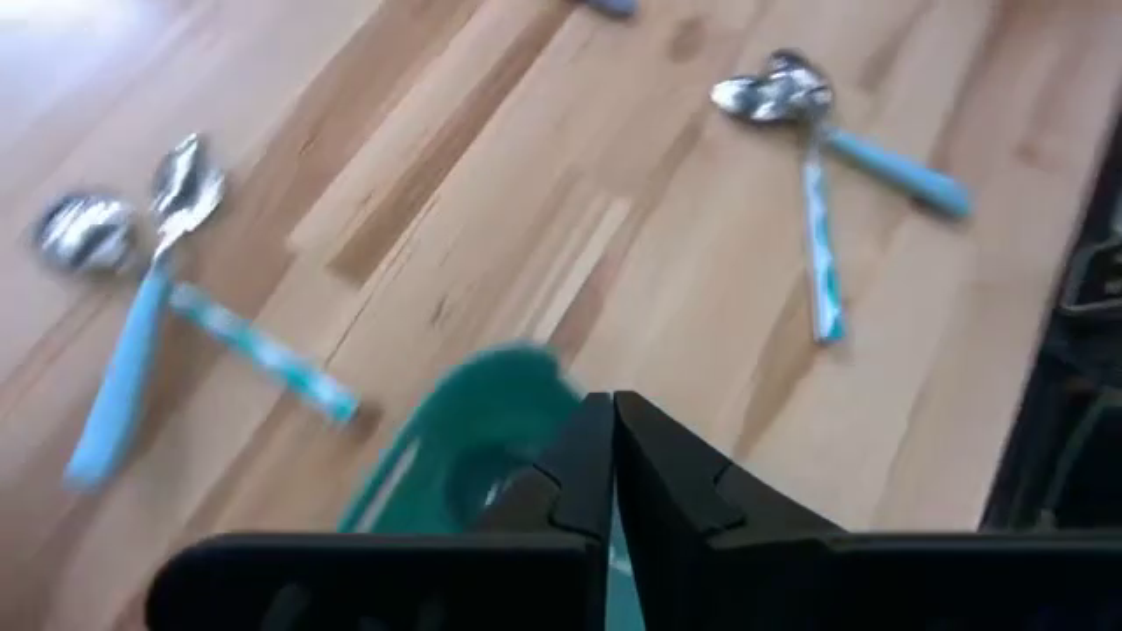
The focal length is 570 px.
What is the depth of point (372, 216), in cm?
28.1
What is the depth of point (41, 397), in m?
0.237
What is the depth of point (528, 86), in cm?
31.7
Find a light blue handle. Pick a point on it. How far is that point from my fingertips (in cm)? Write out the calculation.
Where the fingertips would meet: pixel (617, 420), depth ≈ 11.0 cm
Light blue handle: pixel (898, 169), depth ≈ 33.3 cm
Forward = object depth - fingertip depth = 33.3 - 11.0 = 22.3 cm
Right of the fingertips ≈ 18.7 cm
Down from the fingertips ≈ -10.9 cm
Straight-line distance = √(forward² + right² + down²) = √(22.3² + 18.7² + (-10.9)²) = 31.1 cm
